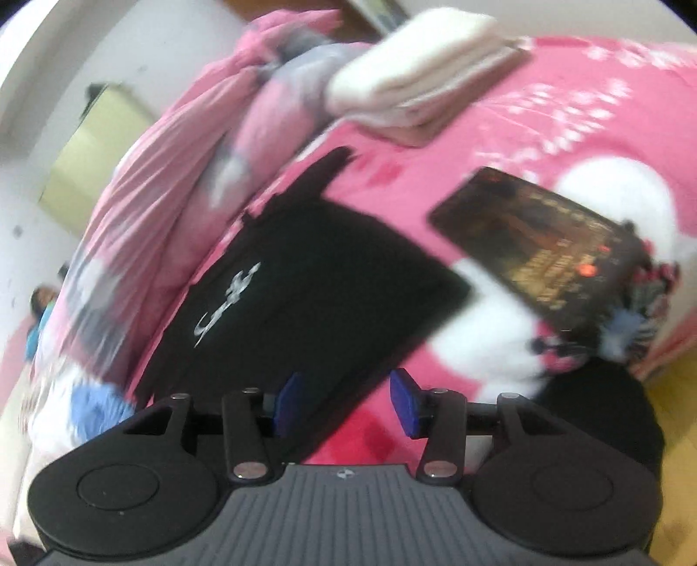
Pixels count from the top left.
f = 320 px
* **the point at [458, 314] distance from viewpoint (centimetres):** 19.8
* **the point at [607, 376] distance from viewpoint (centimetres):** 13.4
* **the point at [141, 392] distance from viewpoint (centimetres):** 61.4
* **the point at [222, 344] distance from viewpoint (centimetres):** 42.0
